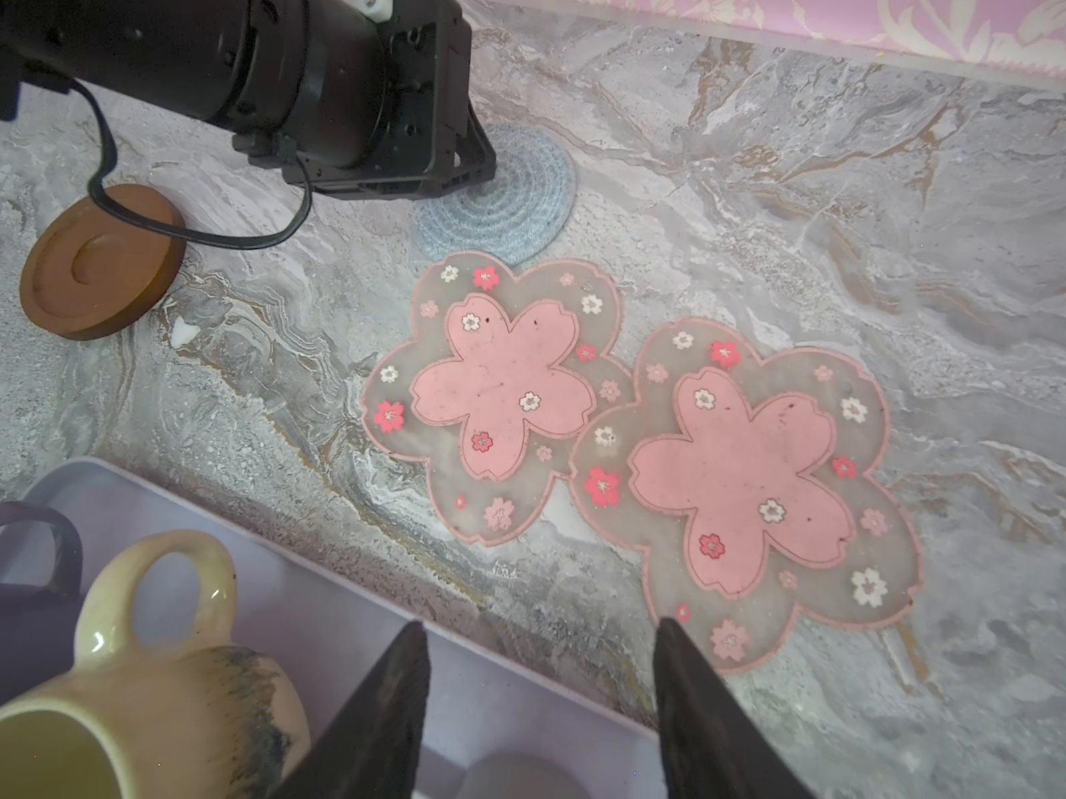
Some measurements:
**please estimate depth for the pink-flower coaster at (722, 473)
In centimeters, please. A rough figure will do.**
22 centimeters

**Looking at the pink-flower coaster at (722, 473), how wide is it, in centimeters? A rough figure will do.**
14 centimeters

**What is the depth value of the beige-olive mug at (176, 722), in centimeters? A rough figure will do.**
14 centimeters

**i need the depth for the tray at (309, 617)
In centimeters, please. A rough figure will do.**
22 centimeters

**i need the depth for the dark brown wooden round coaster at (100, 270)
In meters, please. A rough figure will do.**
0.30 meters

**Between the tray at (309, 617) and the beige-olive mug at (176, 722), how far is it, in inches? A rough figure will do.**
3 inches

